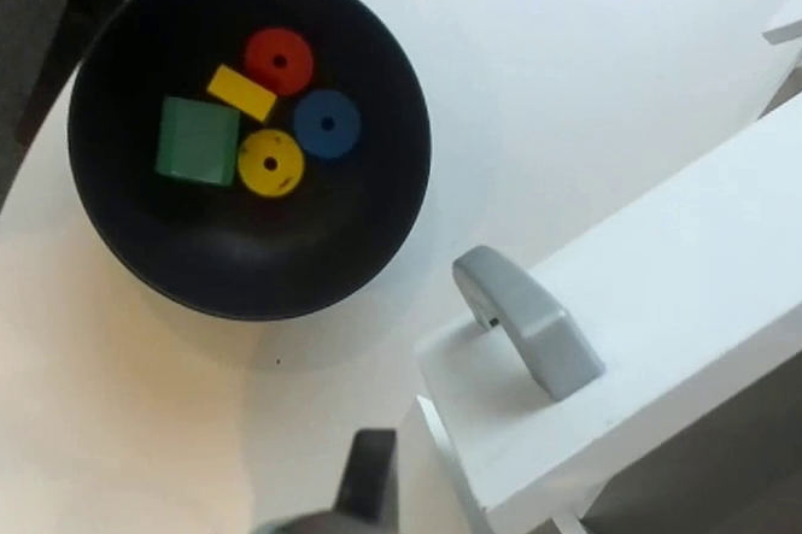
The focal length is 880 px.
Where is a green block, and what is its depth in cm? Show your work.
Pixel: (195, 141)
Edge pixels: (193, 183), (203, 101)
Size in the image = √((203 − 193)² + (183 − 101)²) = 83 px
True size ≈ 4.2 cm
Distance from the camera = focal length × true size / size in the image = 880 × 4.2 / 83 = 44.5 cm
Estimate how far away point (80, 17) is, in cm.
103.8
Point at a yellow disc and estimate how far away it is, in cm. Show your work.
Pixel: (285, 177)
Edge pixels: (271, 129), (271, 198)
Size in the image = 198 − 129 = 69 px
True size ≈ 3.6 cm
Distance from the camera = focal length × true size / size in the image = 880 × 3.6 / 69 = 45.9 cm
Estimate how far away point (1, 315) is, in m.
0.481
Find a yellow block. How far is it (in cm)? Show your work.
Pixel: (240, 94)
Edge pixels: (213, 77), (272, 110)
Size in the image = √((272 − 213)² + (110 − 77)²) = 68 px
True size ≈ 3.3 cm
Distance from the camera = focal length × true size / size in the image = 880 × 3.3 / 68 = 42.7 cm
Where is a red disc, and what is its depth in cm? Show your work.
Pixel: (297, 76)
Edge pixels: (244, 61), (314, 61)
Size in the image = 314 − 244 = 70 px
True size ≈ 3.6 cm
Distance from the camera = focal length × true size / size in the image = 880 × 3.6 / 70 = 45.3 cm
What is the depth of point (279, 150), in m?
0.473
